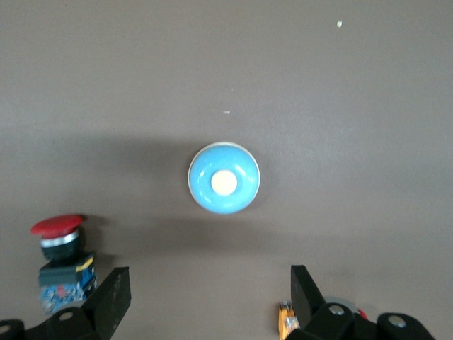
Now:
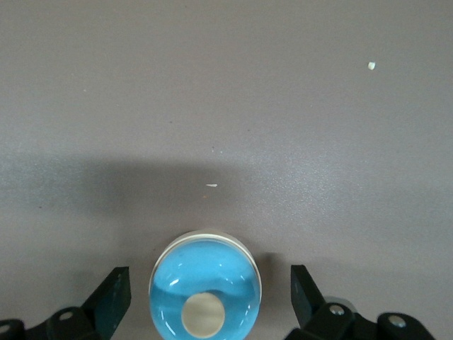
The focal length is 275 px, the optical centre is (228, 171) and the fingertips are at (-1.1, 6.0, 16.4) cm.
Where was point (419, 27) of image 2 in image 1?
out of view
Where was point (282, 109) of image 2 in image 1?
[274, 58]
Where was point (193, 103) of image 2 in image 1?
[212, 55]
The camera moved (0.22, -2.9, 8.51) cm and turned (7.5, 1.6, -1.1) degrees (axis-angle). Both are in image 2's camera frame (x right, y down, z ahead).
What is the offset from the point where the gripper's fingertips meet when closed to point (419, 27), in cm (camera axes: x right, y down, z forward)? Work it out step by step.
Same point in image 1: out of view, so can't triangulate
Depth by eye ~ 17.6 cm
Right of the camera ~ 12.4 cm
Down from the camera ~ -9.3 cm
From the fingertips = (right, down, depth) - fingertips = (12.4, -9.3, 17.6) - (-1.1, 6.0, 16.4) = (13.5, -15.3, 1.2) cm
Between the fingers? no
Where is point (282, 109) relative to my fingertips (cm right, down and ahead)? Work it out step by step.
Same point in image 1: (274, 58)
Lens distortion: small
Corrected for the turn = (274, 58) rotated by (-7.5, -1.6, 1.1) degrees = (266, 99)
Shift in x = 266 - 282 = -16 px
Pixels from centre = 266 - 228 = 38 px
Depth = (focal length * move right - pixels from centre * move ahead) / shift = (275 * 0.22 - 38 * 8.51) / (-16) = (60.5 - 323.38) / (-16) = -262.88 / (-16) = 16.4 cm
Right of the camera = (x - centre x) * depth / focal length = (282 - 228) * 16.4 / 275 = 3.2 cm
Down from the camera = (y - centre y) * depth / focal length = (109 - 171) * 16.4 / 275 = -3.7 cm
From the fingertips = (right, down, depth) - fingertips = (3.2, -3.7, 16.4) - (-1.1, 6.0, 16.4) = (4.3, -9.7, 0.0) cm
Between the fingers? no
